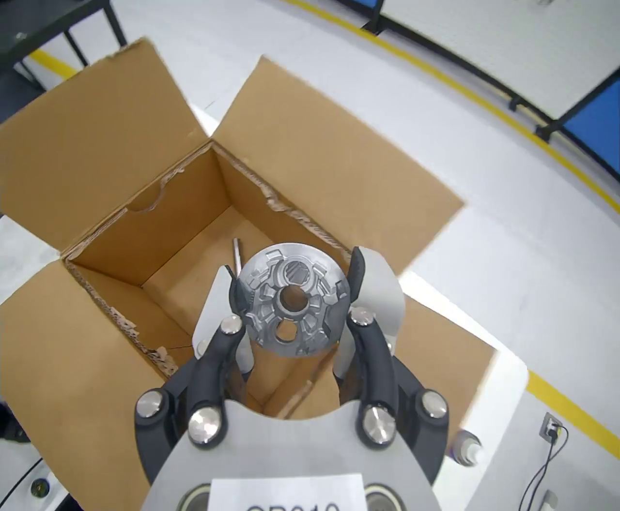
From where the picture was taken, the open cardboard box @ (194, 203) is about 367 mm away.
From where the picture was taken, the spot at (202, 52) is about 1400 mm away.
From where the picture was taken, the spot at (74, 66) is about 1235 mm away.
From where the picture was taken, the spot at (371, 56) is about 1547 mm away.
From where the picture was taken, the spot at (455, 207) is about 251 mm away.
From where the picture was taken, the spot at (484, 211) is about 1270 mm away.
